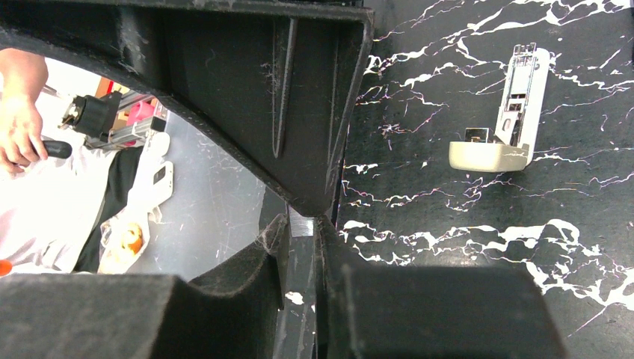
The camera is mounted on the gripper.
What is the distance between the camera and pixel x=466, y=224, in millimetres? Tell me briefly.

The camera is separated from pixel x=466, y=224 by 281 millimetres.

From this vantage point, how far off is the stapler located at x=508, y=123, in millimetres? Tell me briefly.

In this image, the depth of the stapler located at x=508, y=123 is roughly 242 millimetres.

Need to know if pixel x=158, y=20 is further from the camera than pixel x=146, y=327. Write 1 for yes and 0 for no.

1

How far away does pixel x=454, y=178 sit from the point where this was shot, in millimetres? Tell me briefly.

The distance from the camera to pixel x=454, y=178 is 297 millimetres.

Which one's further back, pixel x=228, y=330 or pixel x=306, y=318? Tell me briefly.

Of pixel x=228, y=330 and pixel x=306, y=318, the camera is farther from pixel x=306, y=318.

For this image, determine the depth of pixel x=87, y=119. (Unit: millimetres) Tell me briefly.

From where the picture was taken, pixel x=87, y=119 is about 852 millimetres away.

how far is it the stapler located at x=508, y=123 to pixel x=466, y=224
(Unit: millimetres) Tell me briefly.

A straight line from the stapler located at x=508, y=123 to pixel x=466, y=224 would be 90 millimetres long.

